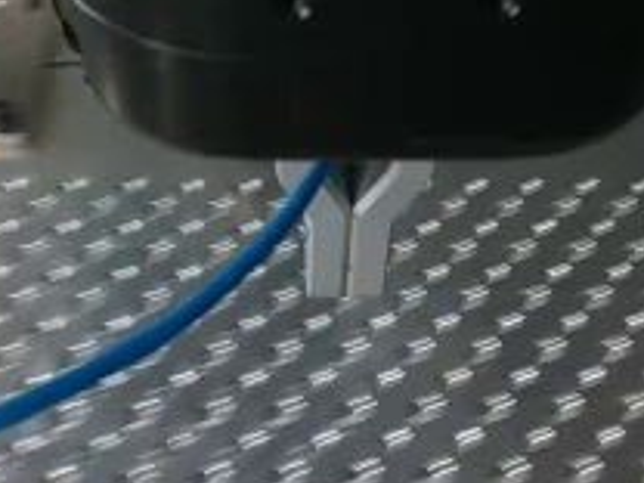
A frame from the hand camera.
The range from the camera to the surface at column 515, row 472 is 26 cm.
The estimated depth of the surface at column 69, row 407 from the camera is 26 cm.
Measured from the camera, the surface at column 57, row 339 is 27 cm away.
